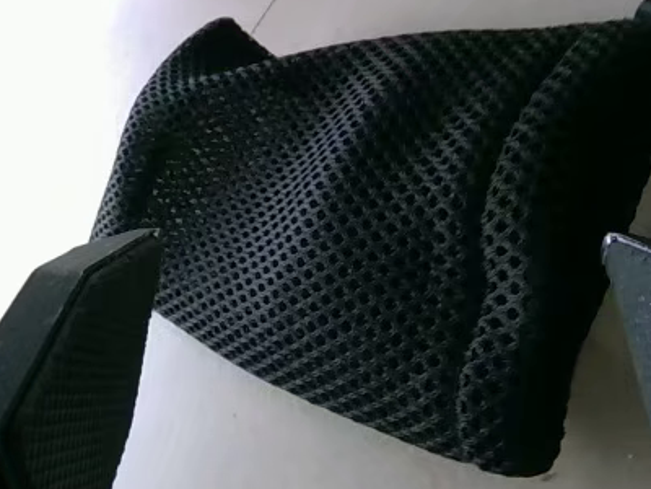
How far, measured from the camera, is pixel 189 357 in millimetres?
186

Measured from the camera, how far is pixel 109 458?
78 millimetres

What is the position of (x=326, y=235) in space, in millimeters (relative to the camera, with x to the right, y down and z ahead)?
(0, -2, 143)

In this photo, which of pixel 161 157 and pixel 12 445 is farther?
pixel 161 157

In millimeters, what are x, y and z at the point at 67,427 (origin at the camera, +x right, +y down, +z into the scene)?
(-27, 19, 67)

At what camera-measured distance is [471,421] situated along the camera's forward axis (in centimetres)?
11.1

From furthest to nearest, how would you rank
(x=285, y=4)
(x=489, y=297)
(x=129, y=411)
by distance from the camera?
(x=285, y=4) > (x=489, y=297) > (x=129, y=411)

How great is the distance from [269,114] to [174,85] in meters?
0.04

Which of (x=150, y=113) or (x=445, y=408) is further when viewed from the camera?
(x=150, y=113)

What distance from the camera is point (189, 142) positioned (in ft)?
0.61

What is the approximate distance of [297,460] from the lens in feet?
0.50

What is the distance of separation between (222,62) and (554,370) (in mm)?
136

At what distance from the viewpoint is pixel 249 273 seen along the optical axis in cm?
15.6

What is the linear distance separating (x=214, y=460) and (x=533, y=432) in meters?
0.09

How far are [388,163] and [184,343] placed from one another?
0.288ft

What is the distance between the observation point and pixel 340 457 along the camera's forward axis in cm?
14.8

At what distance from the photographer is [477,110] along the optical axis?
131mm

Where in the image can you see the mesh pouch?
(410,227)
